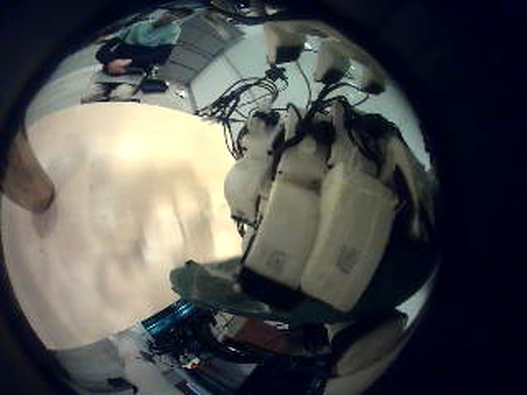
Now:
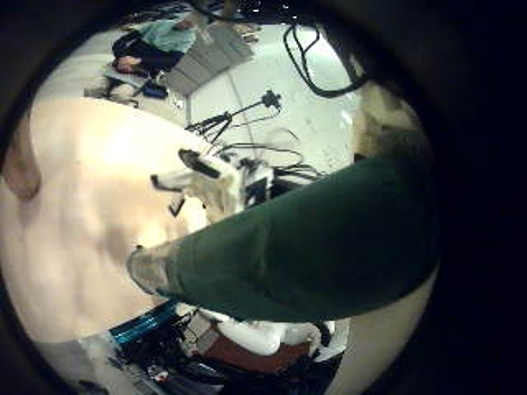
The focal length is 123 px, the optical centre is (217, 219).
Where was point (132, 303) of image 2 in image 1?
[163, 292]
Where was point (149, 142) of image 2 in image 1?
[159, 131]
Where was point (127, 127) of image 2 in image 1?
[135, 121]
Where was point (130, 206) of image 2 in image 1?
[151, 196]
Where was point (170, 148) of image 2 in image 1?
[184, 134]
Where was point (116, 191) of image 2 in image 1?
[134, 183]
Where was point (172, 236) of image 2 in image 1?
[196, 221]
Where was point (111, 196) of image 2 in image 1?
[130, 189]
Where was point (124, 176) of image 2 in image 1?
[140, 168]
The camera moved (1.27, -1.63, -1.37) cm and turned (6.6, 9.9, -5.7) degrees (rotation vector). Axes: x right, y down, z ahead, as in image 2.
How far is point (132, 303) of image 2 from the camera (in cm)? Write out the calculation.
In image 1: (163, 292)
Lens distortion: too large to triangulate
Depth: about 28.3 cm
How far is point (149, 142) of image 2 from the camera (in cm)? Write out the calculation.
In image 1: (159, 131)
Lens distortion: too large to triangulate
Depth: about 39.1 cm
